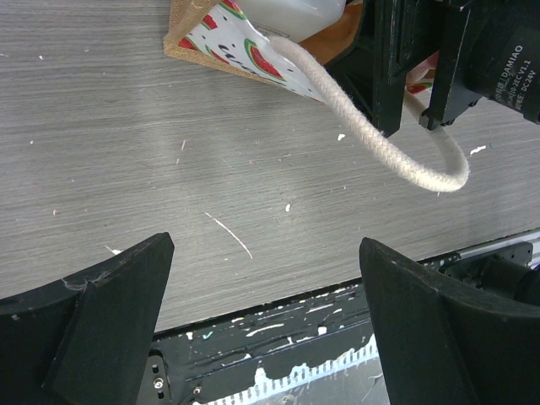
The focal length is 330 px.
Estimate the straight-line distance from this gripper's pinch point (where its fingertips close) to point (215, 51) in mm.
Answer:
201

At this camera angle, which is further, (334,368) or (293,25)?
(334,368)

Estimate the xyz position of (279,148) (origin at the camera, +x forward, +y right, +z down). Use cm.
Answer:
(37.5, 1.1, -6.2)

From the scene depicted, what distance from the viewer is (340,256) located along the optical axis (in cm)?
43.5

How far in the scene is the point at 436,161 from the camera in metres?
0.46

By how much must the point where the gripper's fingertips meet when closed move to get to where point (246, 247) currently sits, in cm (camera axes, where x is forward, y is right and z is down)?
(23.6, -2.5, 3.4)

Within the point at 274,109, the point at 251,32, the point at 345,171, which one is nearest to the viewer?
the point at 251,32

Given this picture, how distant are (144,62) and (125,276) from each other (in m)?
0.27

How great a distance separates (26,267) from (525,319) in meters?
0.38

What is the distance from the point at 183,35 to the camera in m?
0.27

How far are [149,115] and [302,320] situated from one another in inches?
12.17

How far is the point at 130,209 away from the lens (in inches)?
13.06

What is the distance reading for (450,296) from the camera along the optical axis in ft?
0.26

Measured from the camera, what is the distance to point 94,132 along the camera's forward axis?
307mm

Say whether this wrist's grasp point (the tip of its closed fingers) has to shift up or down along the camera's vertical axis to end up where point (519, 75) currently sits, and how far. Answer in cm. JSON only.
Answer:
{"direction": "up", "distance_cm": 7.3}

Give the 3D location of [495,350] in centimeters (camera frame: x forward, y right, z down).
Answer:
(6.0, 4.2, 2.7)

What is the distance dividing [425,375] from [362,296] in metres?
0.39

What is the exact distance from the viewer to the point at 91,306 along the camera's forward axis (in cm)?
8.3

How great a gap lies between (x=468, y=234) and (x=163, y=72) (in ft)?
1.61

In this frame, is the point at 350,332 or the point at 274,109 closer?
the point at 274,109

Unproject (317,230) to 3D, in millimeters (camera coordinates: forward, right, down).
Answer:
(414, 59, 33)

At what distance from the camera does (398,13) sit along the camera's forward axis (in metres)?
0.14

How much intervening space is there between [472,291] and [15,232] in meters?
0.36

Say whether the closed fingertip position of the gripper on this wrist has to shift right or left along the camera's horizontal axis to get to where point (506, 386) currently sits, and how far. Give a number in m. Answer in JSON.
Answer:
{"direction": "right", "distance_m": 0.047}

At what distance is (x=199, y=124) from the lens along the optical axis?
13.33 inches

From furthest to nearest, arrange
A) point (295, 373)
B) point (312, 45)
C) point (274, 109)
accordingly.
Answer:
point (295, 373) → point (274, 109) → point (312, 45)

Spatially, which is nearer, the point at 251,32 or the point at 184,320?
the point at 251,32
